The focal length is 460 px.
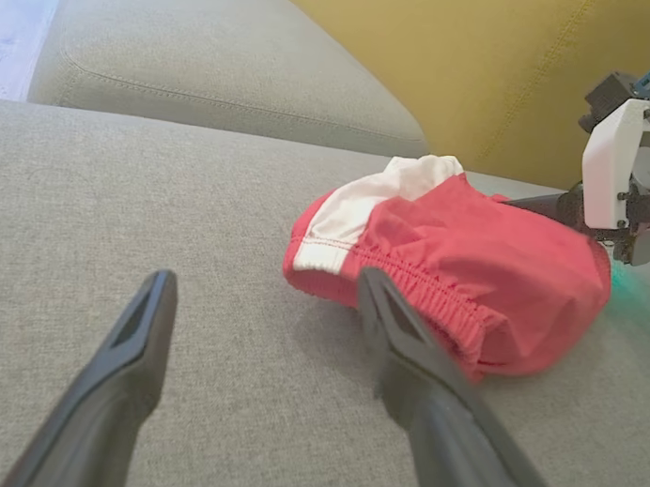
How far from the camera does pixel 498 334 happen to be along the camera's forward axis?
21.8cm

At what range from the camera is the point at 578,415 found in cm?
26.1

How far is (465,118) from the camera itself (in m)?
0.749

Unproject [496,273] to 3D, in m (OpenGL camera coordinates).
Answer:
(0.077, -0.014, -0.219)

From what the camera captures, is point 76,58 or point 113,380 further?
point 76,58

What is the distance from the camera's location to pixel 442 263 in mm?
212

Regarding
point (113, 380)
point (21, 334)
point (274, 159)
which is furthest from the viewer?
point (274, 159)

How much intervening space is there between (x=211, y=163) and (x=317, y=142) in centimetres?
33.4

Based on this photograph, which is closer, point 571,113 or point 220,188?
point 220,188

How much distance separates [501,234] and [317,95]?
1.444 ft

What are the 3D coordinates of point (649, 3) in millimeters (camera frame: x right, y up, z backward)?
(426, 318, -643)

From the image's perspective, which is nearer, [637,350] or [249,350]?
[249,350]

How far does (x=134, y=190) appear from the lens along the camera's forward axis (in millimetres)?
266

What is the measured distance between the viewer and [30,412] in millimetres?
146

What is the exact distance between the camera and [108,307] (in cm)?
19.1

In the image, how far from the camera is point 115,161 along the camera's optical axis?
0.284m

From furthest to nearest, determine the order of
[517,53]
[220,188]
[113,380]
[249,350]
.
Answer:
[517,53], [220,188], [249,350], [113,380]

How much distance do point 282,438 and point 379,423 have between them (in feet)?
0.154

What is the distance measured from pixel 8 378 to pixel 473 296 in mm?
192

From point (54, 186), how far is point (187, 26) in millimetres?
496

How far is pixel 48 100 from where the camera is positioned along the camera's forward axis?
0.502 m

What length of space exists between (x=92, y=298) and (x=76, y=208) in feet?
0.222

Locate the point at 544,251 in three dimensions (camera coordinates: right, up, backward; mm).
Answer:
(125, -5, -280)
